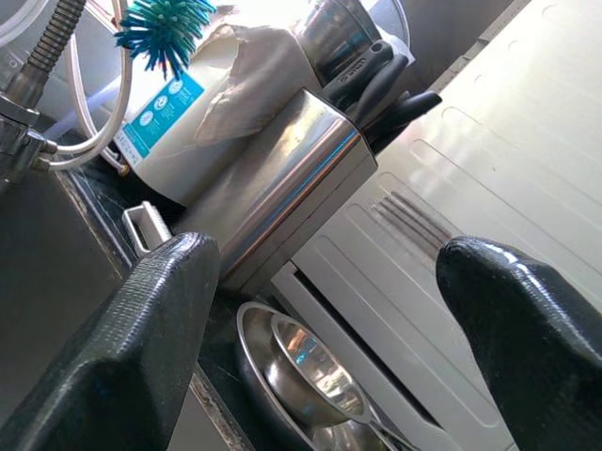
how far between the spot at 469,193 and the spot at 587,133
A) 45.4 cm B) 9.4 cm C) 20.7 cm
C
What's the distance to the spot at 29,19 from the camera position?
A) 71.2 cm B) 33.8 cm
B
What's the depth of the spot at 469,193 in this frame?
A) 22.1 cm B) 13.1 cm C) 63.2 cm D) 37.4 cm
C
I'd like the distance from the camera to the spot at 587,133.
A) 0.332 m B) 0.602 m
B
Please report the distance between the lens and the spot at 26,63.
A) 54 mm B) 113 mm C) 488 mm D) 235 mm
D
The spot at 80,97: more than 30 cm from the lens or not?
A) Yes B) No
A
